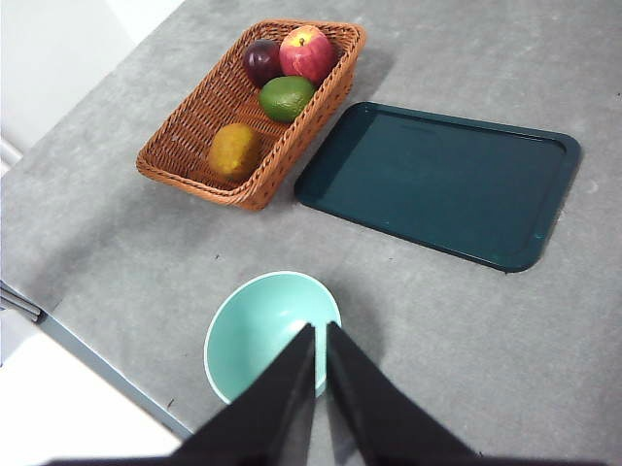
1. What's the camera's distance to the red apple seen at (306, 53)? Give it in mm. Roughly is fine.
532 mm
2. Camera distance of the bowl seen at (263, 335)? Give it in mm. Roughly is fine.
412 mm
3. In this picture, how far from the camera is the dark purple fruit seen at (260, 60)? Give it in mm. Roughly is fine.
569 mm
